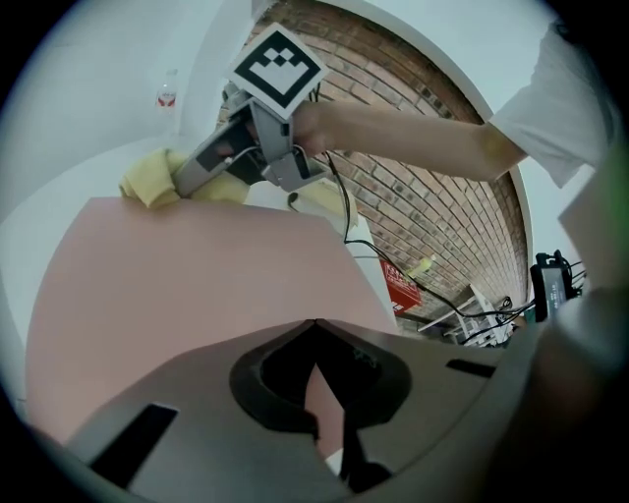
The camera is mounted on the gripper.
How far is pixel x=258, y=260 from me, looking through this camera, in inches? Just the number.
Answer:
5
camera to pixel x=378, y=206 distance pls
[inches] Just the number.
Answer:
27
In this photo, does pixel x=276, y=254 lie less than 3 in from the point the shot was taken from? Yes or no?
Answer:
No.
